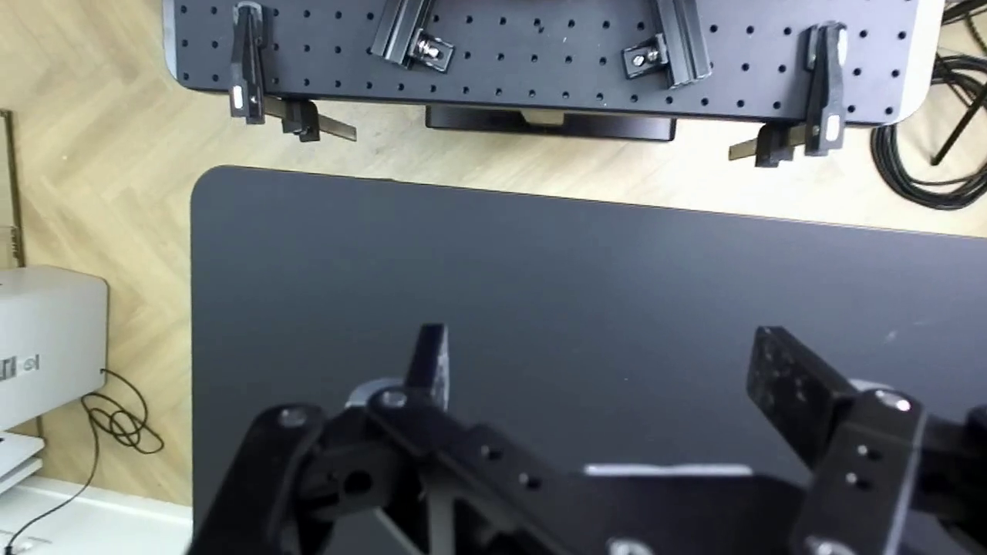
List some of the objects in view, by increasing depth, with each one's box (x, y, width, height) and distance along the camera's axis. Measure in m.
1. black clamp: [729, 22, 118, 145], 0.451 m
2. black clamp: [622, 0, 90, 89], 0.460 m
3. black clamp: [370, 0, 84, 72], 0.487 m
4. black clamp: [228, 2, 128, 141], 0.506 m
5. black cable: [871, 54, 116, 156], 1.226 m
6. white computer case: [0, 266, 108, 164], 1.441 m
7. cardboard box: [0, 110, 23, 160], 1.582 m
8. black cable: [4, 369, 161, 186], 1.692 m

